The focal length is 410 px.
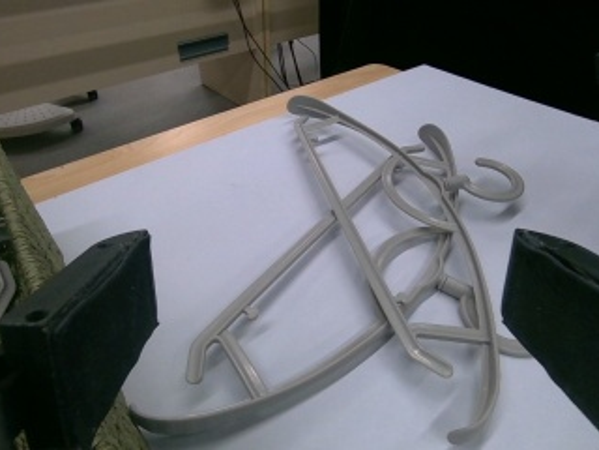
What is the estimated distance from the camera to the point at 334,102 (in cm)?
57.7

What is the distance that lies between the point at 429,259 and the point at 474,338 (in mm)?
81

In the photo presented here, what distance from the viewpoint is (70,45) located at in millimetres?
1230

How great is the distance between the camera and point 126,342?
80 millimetres

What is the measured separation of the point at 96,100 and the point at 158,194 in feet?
6.202

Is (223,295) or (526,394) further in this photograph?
(223,295)

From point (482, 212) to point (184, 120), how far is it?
166.3cm

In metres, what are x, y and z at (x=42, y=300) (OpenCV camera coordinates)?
(-0.041, 0.012, 0.064)

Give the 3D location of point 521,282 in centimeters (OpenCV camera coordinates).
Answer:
(4.8, 1.2, 8.9)

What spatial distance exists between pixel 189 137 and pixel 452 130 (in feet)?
1.097

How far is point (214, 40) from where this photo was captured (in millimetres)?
1519

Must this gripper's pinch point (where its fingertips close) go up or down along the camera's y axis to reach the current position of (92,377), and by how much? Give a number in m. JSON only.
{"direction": "down", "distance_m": 0.019}

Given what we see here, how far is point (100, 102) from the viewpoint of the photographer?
1.966 metres

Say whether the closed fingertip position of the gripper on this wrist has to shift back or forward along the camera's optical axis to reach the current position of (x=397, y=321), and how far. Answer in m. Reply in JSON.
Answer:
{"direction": "forward", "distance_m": 0.156}

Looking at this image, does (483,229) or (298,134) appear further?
(298,134)

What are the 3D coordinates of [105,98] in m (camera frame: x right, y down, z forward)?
(-0.976, -0.637, 2.004)

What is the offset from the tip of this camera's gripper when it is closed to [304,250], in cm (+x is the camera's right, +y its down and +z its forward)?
(-0.3, 1.3, 21.6)

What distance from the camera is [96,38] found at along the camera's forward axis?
4.157 feet

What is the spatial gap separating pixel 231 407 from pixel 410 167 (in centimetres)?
29.1

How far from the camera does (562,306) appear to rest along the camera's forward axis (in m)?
0.078

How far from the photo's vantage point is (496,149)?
477 millimetres

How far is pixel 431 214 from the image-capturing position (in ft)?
1.264

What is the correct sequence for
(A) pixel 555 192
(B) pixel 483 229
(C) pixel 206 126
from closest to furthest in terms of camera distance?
(B) pixel 483 229, (A) pixel 555 192, (C) pixel 206 126

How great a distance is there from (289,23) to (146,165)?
1444mm

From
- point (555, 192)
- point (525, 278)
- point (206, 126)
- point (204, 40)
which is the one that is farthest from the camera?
point (204, 40)

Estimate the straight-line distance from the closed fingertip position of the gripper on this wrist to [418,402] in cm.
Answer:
17.8

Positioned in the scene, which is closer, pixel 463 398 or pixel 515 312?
pixel 515 312
